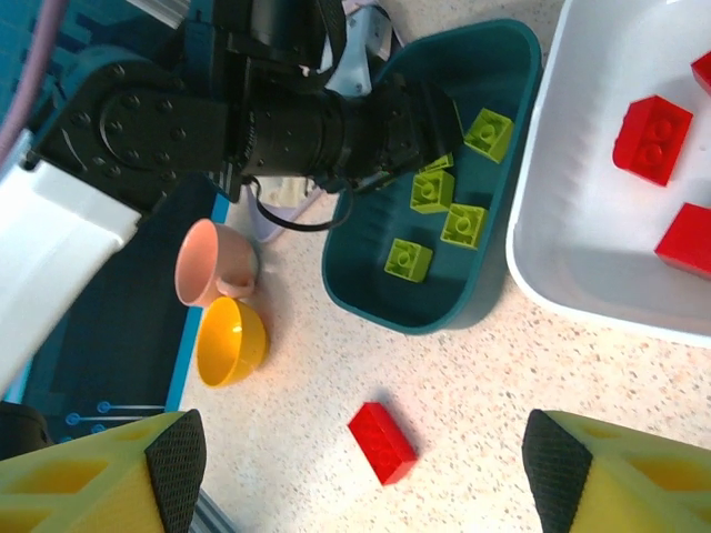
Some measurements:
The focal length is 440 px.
How far is it, along the gripper's heading, from the fingertips to the white tub @ column 578, row 244?
A: 44.8 cm
B: 5.0 cm
C: 21.6 cm
D: 10.4 cm
C
Can you see if the white tub @ column 578, row 244 is left of the fingertips?
A: Yes
B: No
B
